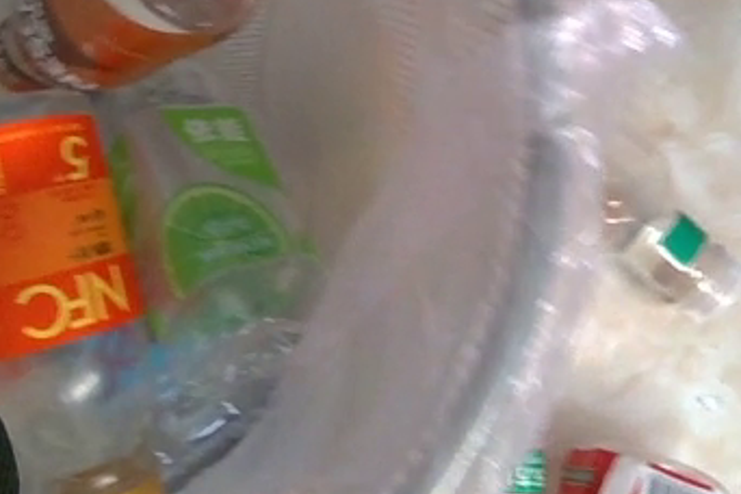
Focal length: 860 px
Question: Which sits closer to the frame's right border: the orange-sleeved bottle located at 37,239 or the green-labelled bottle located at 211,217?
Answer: the green-labelled bottle

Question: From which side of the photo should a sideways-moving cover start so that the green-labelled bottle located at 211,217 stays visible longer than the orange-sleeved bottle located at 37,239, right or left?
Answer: left

